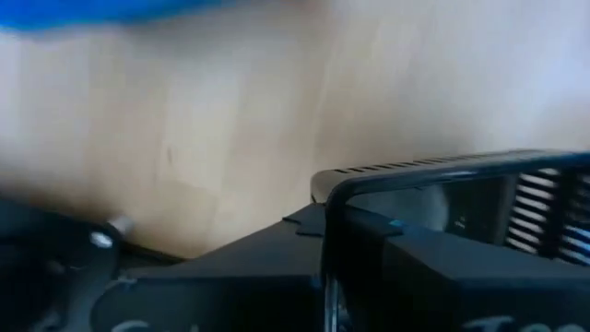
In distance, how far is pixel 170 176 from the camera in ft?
0.665

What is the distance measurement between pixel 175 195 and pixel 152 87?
7.3cm

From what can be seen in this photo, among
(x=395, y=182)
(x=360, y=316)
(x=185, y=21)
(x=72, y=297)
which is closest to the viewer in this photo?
(x=360, y=316)

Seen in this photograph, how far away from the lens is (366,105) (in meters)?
0.191

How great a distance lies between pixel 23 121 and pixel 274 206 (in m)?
0.173

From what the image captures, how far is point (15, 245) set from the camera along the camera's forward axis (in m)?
0.189

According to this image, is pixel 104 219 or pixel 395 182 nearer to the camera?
pixel 395 182

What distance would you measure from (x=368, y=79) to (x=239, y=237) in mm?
139

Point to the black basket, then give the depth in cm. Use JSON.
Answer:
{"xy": [442, 198], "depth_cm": 17.7}

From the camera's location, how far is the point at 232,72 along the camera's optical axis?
184 millimetres

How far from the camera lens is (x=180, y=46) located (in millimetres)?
180

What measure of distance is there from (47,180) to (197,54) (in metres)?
0.138

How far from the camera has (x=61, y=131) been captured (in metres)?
0.194

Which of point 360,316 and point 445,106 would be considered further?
point 445,106

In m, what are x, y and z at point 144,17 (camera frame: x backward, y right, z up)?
(-0.176, -0.091, 0.089)

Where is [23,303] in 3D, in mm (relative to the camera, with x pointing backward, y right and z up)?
(-181, -167, -83)

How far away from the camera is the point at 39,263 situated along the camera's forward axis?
0.191 meters

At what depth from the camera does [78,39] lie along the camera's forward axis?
179mm
